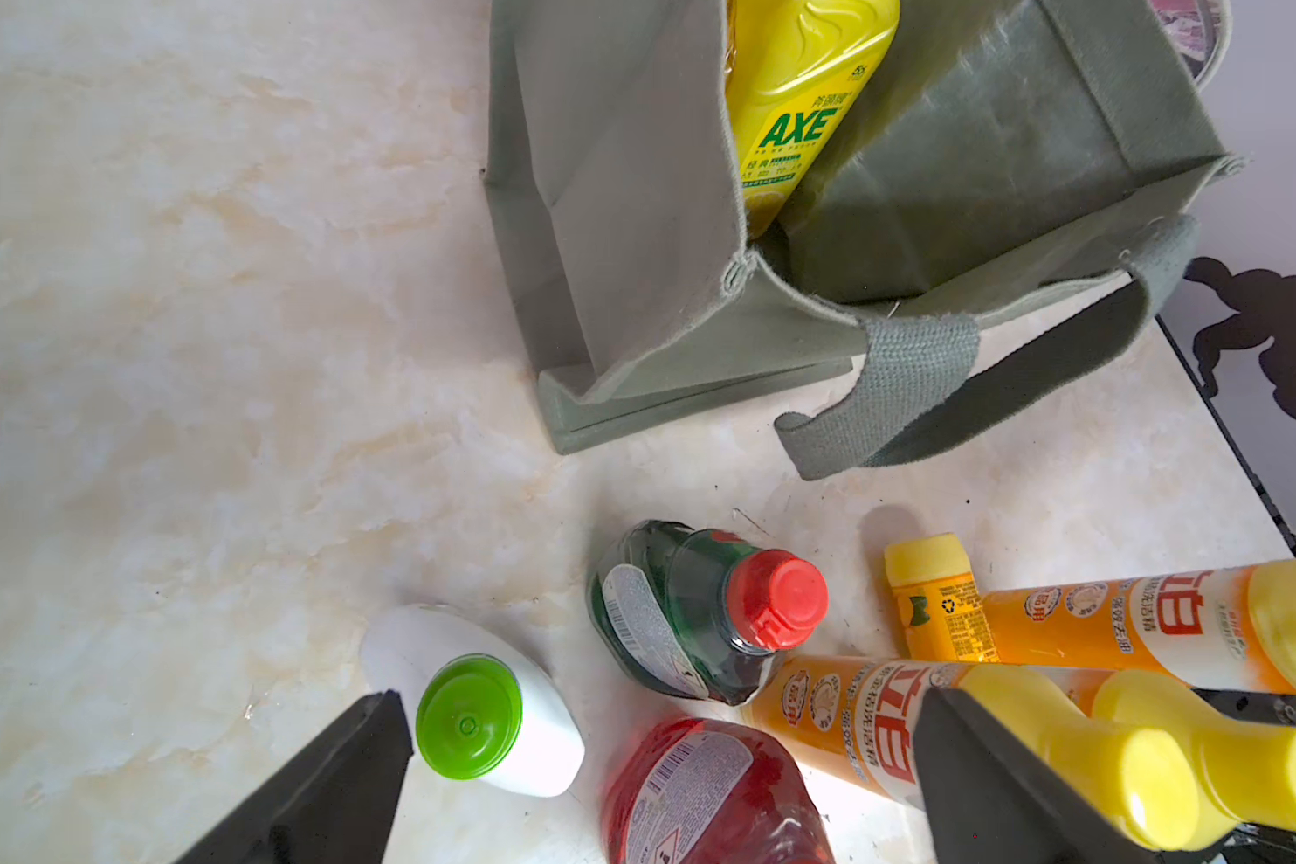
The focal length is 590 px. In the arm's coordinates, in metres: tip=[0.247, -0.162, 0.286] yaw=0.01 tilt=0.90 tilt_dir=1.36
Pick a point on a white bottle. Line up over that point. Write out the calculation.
White bottle: at (485, 711)
Spot straight below the gripper: (564, 696)
Gap right in the picture ~ -0.027 m
Gap up in the picture ~ -0.001 m
Picture right, in the arm's axes = (cos(yaw), sin(yaw)) = (cos(0.01), sin(0.01)) = (1.000, 0.010)
Picture up, in the arm's axes = (-sin(yaw), cos(yaw)) = (-0.010, 1.000)
Move = gap right * picture right + gap up * picture up = -0.027 * (1.000, 0.010) + (-0.001) * (-0.010, 1.000) = (-0.027, -0.001) m
Goal = tip + move = (0.247, -0.162) + (-0.027, -0.001) = (0.220, -0.163) m
Distance to move = sqrt((-0.027)**2 + (-0.001)**2) = 0.027 m
Lined up already (within 0.02 m)? 0.027 >= 0.02, so no
